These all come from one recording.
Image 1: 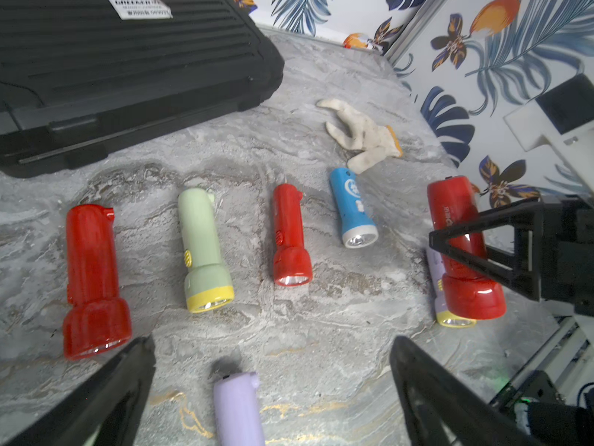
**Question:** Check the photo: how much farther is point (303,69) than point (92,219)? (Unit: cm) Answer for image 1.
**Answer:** 30.7 cm

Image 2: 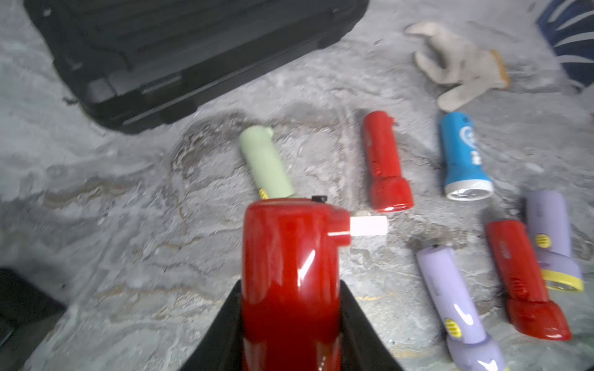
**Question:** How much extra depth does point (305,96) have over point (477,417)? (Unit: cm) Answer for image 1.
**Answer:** 41.4 cm

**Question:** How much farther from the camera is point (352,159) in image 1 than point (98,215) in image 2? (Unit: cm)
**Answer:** 24.5 cm

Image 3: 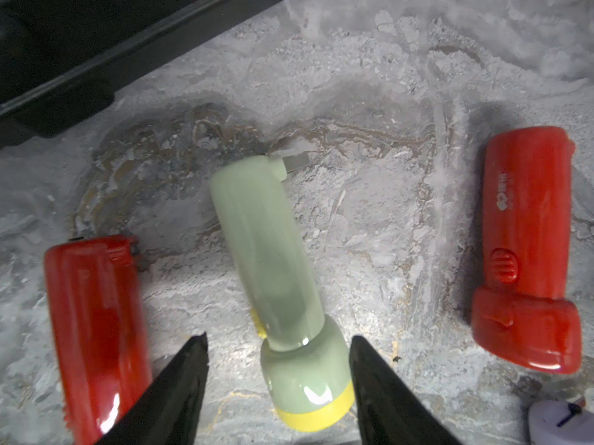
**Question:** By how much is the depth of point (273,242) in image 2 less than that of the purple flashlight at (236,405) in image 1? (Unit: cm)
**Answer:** 14.4 cm

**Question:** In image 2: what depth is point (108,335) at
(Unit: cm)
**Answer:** 19.1 cm

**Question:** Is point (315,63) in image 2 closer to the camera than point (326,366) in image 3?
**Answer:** no

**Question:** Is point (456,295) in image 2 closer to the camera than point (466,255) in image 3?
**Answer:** no

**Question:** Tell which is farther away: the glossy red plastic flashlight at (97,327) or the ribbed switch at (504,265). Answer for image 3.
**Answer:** the ribbed switch

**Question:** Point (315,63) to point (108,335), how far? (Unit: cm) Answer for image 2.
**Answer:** 37.5 cm

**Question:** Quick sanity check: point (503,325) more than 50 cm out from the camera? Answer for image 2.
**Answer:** no

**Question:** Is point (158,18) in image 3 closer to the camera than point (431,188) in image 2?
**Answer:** yes

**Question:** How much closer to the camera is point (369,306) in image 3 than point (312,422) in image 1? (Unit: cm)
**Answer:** 10.0 cm

